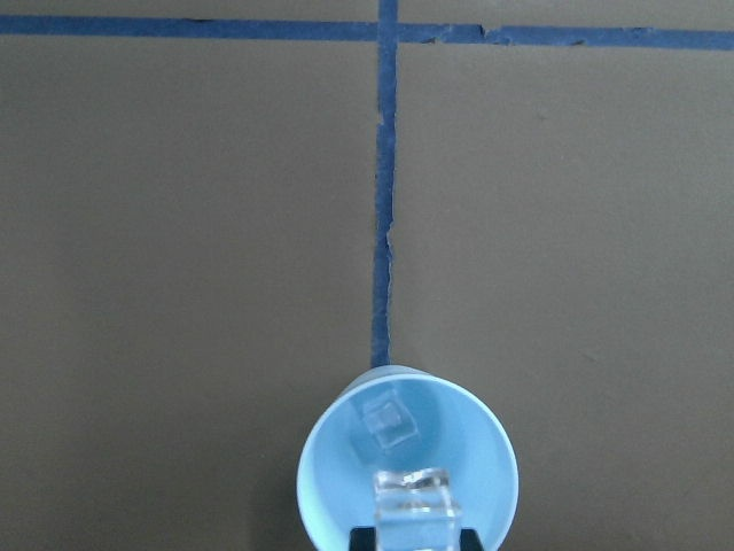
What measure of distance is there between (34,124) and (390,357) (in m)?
0.215

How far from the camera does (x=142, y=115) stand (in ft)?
0.876

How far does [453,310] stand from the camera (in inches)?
10.58

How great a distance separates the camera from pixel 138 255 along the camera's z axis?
267mm

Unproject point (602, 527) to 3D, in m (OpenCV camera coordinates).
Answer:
(0.120, 0.129, 0.269)

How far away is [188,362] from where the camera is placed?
0.878ft

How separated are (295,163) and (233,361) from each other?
0.343ft

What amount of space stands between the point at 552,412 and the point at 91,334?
0.777ft

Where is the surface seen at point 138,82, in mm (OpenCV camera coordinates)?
(-116, -97, 267)

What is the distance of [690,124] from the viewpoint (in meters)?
0.270

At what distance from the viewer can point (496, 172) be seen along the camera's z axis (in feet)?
0.882

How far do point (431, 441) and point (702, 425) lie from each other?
0.462ft

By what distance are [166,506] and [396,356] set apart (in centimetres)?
13.9

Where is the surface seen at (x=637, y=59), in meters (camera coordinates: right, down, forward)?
(0.138, -0.110, 0.270)

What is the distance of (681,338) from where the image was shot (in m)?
0.270

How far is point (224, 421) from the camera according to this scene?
0.268 meters

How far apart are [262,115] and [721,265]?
247mm

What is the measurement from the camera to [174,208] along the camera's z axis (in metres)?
0.267
